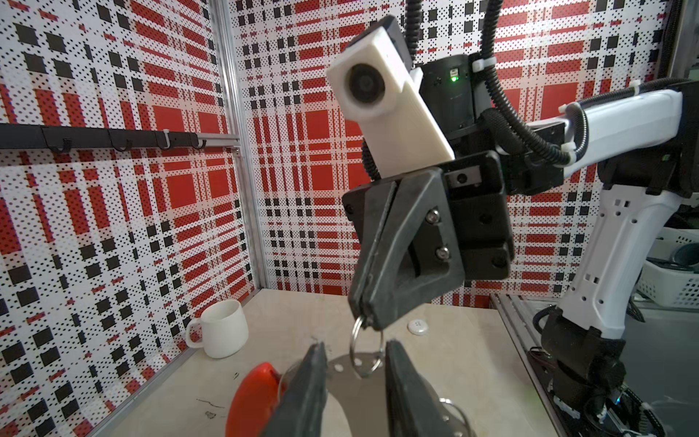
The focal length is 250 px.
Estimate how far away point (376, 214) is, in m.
0.130
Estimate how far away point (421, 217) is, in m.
0.124
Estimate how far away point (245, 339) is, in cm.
57.7
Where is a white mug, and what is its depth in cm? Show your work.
Position in the image: (222, 321)
Edges: (185, 339), (246, 322)
Apparent size = sqrt((246 - 185)^2 + (339 - 322)^2) = 63 px
Physical size ≈ 14.2 cm
Depth = focal length * physical size / apparent size = 250 * 14.2 / 63 = 56.3 cm
